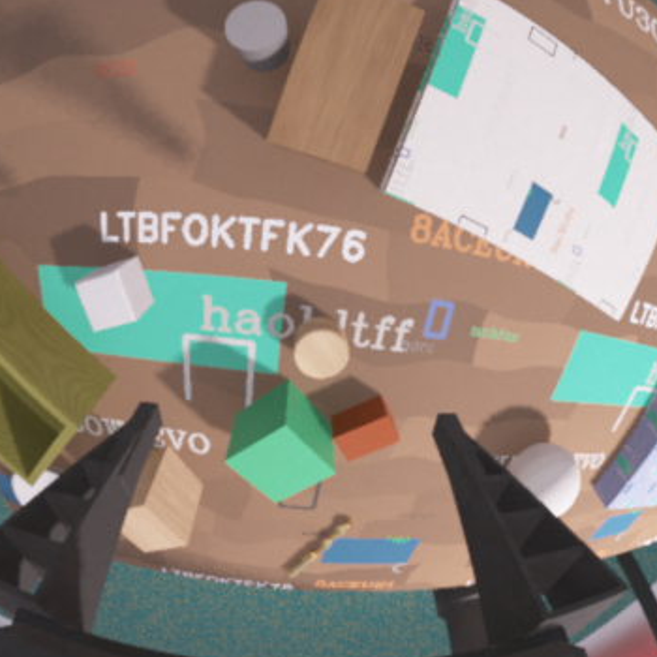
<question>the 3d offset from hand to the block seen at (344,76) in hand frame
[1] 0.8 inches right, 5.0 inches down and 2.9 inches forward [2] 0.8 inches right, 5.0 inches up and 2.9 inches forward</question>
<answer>2</answer>
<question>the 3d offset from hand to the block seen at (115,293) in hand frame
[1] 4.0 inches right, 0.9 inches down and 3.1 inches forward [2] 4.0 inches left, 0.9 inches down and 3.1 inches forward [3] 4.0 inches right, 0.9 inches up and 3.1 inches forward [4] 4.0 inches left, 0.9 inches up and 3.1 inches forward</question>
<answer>4</answer>
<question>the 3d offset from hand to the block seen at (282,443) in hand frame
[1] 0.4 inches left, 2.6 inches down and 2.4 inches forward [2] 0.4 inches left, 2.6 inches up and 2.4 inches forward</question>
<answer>1</answer>
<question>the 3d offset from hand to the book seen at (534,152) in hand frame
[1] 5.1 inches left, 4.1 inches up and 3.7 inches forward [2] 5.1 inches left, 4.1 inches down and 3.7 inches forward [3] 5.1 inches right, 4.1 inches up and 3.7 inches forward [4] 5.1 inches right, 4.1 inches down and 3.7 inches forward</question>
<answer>3</answer>
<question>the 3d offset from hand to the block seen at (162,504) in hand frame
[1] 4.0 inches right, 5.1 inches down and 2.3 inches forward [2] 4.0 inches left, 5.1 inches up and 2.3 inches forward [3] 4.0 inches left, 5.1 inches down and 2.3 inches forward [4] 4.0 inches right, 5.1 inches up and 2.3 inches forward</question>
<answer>3</answer>
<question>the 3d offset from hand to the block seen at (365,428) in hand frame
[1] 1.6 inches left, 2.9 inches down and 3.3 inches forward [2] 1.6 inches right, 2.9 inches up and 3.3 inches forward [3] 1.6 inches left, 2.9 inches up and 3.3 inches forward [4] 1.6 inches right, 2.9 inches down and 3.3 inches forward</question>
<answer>4</answer>
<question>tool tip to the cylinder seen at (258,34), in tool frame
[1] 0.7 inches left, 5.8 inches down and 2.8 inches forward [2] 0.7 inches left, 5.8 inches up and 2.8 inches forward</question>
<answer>2</answer>
